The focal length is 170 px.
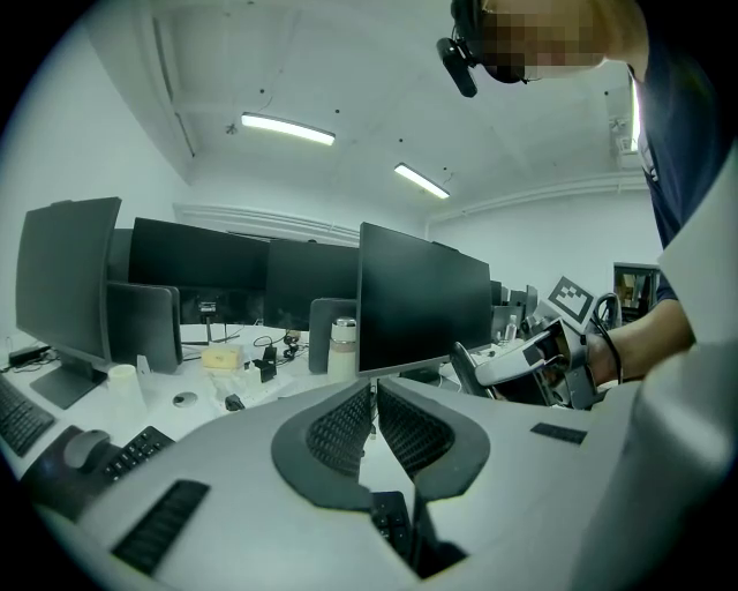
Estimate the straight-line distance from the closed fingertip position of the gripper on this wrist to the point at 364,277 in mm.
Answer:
249

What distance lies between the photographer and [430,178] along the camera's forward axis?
10.207ft

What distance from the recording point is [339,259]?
0.71m

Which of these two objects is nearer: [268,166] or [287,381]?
[287,381]

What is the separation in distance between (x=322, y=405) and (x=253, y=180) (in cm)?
373.2

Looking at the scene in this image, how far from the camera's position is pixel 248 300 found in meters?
0.67

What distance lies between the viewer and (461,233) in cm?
355.4

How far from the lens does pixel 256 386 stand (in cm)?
36.9

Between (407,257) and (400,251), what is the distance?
0.079 feet

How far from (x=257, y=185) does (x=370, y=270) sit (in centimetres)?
345.7

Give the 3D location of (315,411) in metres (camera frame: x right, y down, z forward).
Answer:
(-0.023, 0.050, 0.064)

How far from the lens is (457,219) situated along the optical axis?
11.996 feet

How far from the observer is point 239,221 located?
8.113 feet

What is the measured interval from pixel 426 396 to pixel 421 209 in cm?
494.8

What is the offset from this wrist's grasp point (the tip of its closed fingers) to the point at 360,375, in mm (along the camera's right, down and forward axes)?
(-27, 107, 212)

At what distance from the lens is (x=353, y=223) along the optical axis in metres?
3.43

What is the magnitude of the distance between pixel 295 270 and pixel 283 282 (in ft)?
0.23

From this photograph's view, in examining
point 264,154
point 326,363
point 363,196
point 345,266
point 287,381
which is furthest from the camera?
point 363,196

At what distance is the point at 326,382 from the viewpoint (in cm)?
48.7

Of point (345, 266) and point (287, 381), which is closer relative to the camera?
point (287, 381)

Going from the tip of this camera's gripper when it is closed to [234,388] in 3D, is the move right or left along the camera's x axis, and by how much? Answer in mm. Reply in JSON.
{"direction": "left", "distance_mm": 331}

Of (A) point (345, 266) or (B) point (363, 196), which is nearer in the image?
(A) point (345, 266)

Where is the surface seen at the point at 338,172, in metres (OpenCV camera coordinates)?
(-0.625, -2.427, 3.033)

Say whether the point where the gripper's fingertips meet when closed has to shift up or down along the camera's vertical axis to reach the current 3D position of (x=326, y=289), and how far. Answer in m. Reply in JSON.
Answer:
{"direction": "up", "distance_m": 0.074}

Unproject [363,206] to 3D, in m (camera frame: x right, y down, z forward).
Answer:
(-0.130, -1.907, 3.525)

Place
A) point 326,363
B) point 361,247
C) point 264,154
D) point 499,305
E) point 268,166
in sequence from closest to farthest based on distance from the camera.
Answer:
point 361,247 < point 326,363 < point 499,305 < point 264,154 < point 268,166

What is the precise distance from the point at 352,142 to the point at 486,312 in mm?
3230
